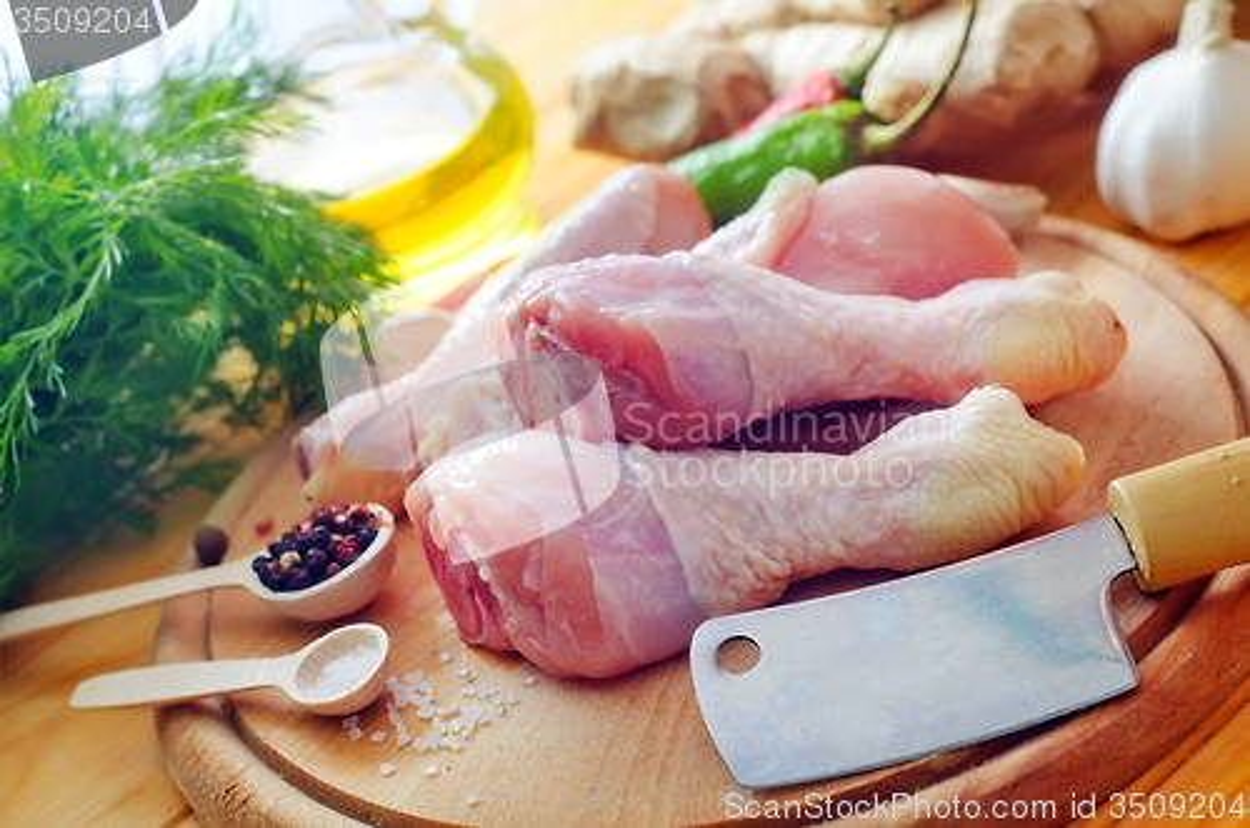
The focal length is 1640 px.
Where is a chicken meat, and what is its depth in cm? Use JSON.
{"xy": [716, 524], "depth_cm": 31.9}
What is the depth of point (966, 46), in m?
0.439
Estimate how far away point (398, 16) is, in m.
0.462
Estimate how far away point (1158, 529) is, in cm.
28.6
